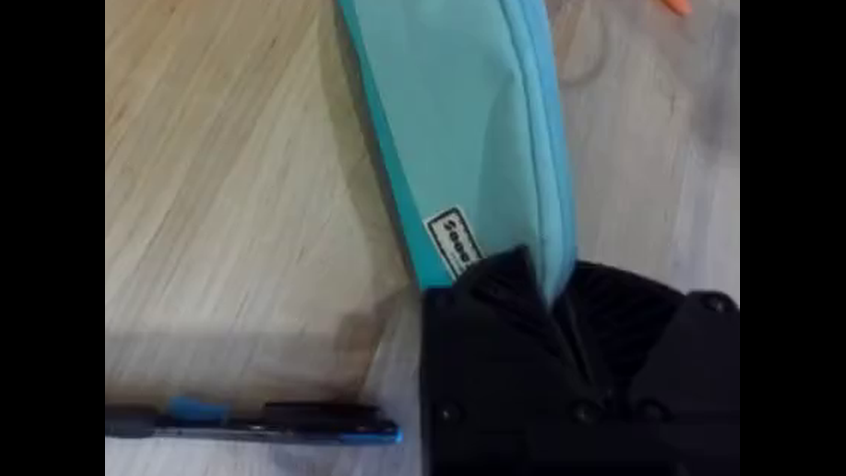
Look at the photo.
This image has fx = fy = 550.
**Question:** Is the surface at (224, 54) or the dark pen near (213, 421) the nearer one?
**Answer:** the dark pen near (213, 421)

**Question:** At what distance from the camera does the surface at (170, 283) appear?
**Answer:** 8.8 inches

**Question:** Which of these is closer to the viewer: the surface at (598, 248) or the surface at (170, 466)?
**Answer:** the surface at (170, 466)

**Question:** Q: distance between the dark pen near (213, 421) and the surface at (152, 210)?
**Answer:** 3.6 inches

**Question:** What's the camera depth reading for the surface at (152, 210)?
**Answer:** 9.1 inches

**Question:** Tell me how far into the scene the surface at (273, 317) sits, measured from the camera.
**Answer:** 9.2 inches

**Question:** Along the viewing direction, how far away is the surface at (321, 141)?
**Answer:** 10.5 inches

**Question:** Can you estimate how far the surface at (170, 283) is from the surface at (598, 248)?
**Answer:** 8.4 inches

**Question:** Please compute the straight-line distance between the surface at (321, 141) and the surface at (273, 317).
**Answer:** 3.5 inches

